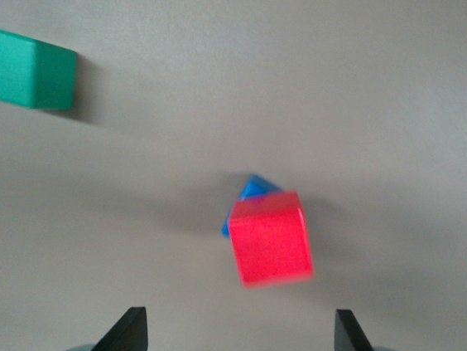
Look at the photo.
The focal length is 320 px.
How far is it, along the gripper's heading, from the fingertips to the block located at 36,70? 3.6in.
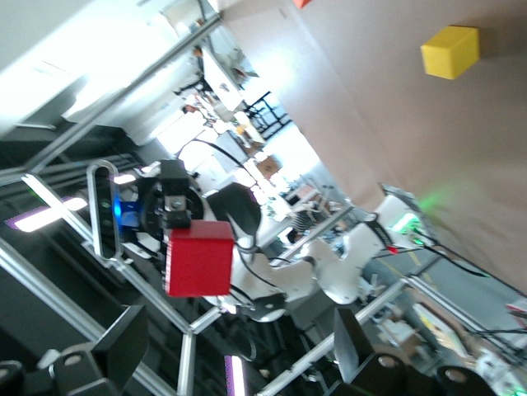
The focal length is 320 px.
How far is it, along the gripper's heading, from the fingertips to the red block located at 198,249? 2.8in.
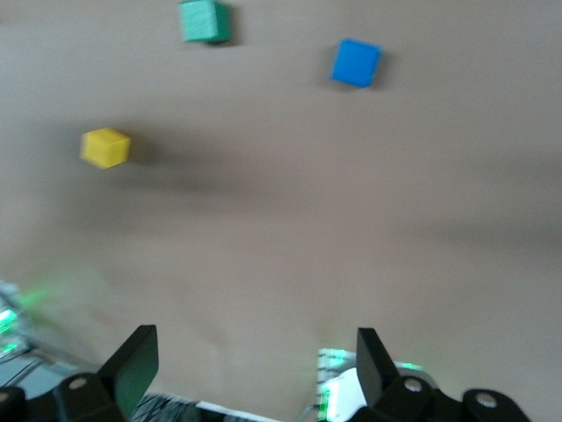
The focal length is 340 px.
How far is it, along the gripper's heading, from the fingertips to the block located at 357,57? 11.5in.
